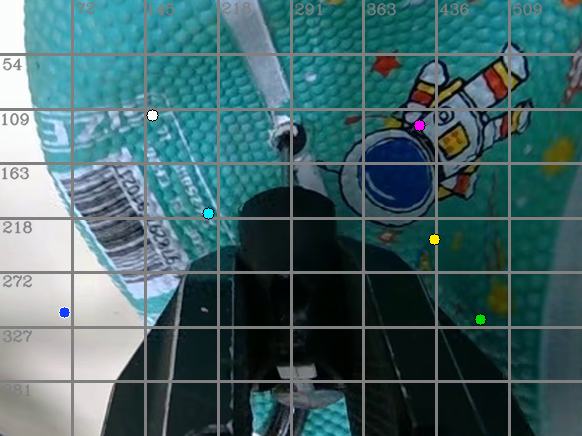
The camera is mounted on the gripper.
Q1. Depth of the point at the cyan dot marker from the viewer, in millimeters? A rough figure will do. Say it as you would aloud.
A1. One hundred millimetres.

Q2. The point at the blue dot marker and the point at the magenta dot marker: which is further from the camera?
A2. The point at the blue dot marker.

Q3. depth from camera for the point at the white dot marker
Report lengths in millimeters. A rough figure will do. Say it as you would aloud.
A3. Ninety millimetres.

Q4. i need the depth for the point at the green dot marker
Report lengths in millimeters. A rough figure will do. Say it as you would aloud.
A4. Ninety-one millimetres.

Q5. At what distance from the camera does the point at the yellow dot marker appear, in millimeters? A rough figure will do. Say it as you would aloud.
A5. One hundred six millimetres.

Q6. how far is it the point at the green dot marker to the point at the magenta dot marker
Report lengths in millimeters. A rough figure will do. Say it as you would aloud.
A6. Thirty-five millimetres.

